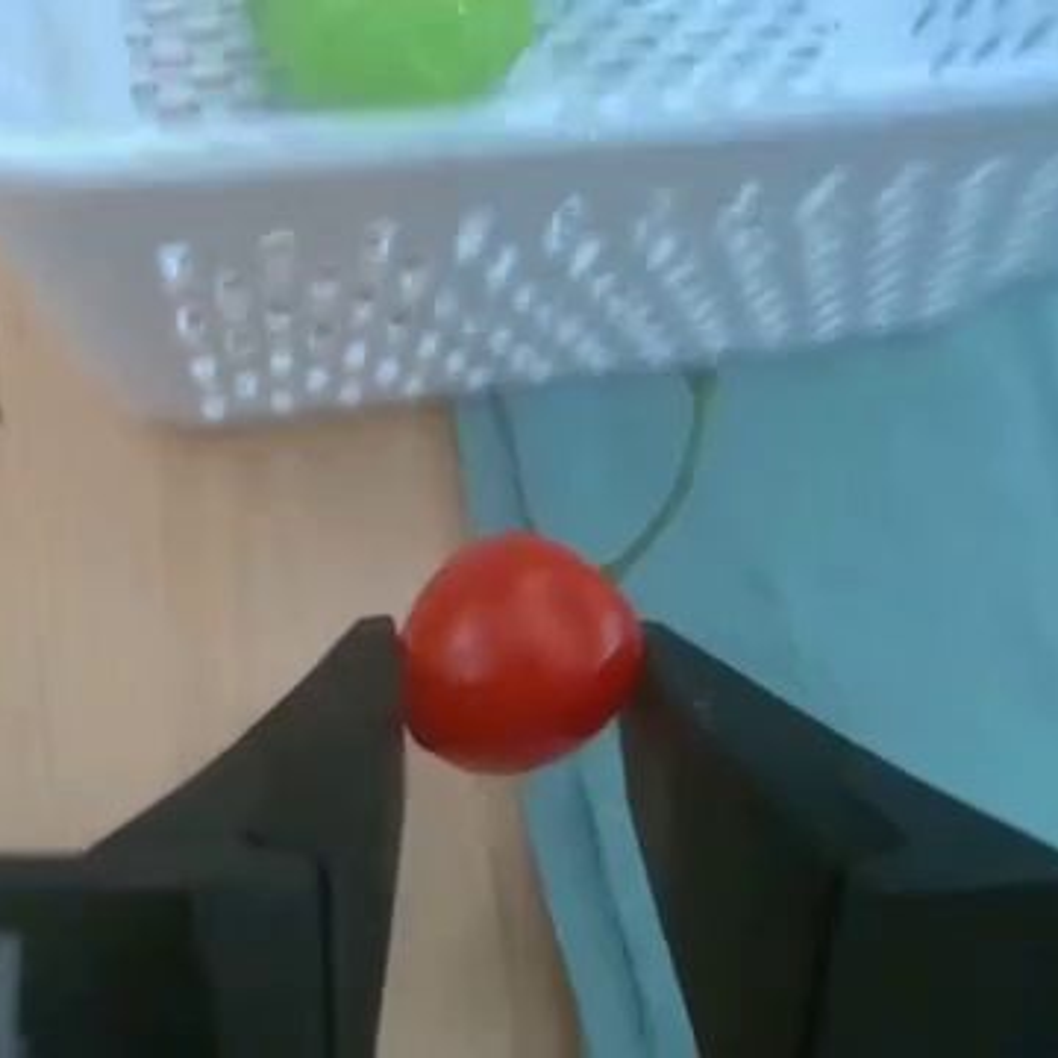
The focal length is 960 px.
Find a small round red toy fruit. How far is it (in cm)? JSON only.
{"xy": [518, 636], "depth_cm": 9.2}
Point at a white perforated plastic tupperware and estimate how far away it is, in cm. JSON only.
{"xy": [753, 174], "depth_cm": 10.7}
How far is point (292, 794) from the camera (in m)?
0.07
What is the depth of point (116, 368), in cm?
13.8
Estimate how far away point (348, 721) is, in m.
0.08
